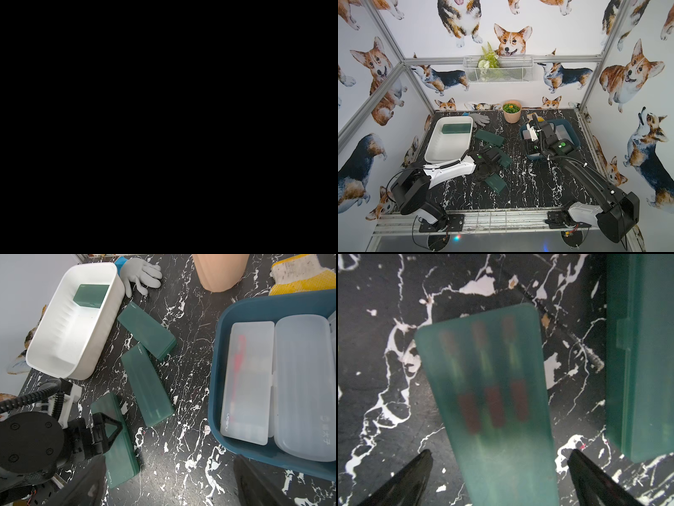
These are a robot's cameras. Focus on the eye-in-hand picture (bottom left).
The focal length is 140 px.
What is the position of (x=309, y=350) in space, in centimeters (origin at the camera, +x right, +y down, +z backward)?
(22.9, -4.4, -22.5)

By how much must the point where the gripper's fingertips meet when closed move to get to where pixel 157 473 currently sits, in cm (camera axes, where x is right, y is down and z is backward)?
(-2.4, 13.7, -21.1)

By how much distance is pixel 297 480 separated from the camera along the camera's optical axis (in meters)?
0.23

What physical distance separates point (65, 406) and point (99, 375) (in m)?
0.20

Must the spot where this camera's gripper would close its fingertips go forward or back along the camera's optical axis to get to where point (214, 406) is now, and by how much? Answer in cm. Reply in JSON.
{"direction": "forward", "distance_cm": 14.4}

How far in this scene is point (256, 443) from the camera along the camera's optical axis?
0.711 feet

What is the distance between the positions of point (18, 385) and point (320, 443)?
2.959 ft

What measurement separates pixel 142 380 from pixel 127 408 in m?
0.08

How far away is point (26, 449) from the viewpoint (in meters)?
0.13

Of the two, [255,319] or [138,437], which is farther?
[138,437]

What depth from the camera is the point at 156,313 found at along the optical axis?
0.42 m

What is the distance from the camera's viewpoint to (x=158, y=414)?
310 millimetres

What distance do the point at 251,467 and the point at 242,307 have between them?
0.26 m

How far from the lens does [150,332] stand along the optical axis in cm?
37.4

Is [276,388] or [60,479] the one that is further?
[60,479]

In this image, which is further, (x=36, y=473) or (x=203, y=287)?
(x=203, y=287)

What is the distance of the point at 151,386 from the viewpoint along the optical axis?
1.087 ft

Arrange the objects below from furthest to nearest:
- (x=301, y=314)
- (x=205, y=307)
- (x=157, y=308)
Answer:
(x=157, y=308) → (x=205, y=307) → (x=301, y=314)

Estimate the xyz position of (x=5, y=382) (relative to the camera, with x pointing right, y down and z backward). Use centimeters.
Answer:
(-61.3, 1.0, -54.2)

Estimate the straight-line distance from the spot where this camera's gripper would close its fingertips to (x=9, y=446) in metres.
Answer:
0.14

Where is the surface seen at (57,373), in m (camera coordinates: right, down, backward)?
(-0.318, -0.019, -0.408)

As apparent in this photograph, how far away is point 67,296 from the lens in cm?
50.4

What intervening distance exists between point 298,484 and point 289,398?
136mm

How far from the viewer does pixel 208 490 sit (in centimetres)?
26.6

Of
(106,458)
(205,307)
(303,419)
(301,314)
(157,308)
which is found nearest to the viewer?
(303,419)

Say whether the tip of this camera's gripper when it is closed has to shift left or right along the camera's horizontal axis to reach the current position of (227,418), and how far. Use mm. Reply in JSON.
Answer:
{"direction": "right", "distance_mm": 100}

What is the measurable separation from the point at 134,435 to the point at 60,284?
0.53 metres
